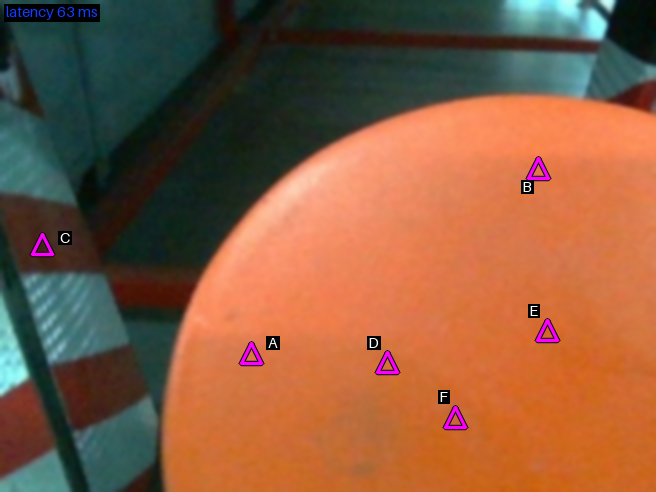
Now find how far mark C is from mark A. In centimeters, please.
Estimated: 53.7 cm.
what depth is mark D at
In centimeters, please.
Around 7.5 cm.
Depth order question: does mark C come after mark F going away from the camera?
Yes
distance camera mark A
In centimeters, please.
I'd estimate 7.7 cm.
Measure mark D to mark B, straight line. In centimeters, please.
That's roughly 2.6 cm.
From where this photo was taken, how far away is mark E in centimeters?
Depth: 7.3 cm.
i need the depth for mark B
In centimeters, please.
Looks like 7.9 cm.
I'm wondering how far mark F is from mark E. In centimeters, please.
The distance is about 1.3 cm.
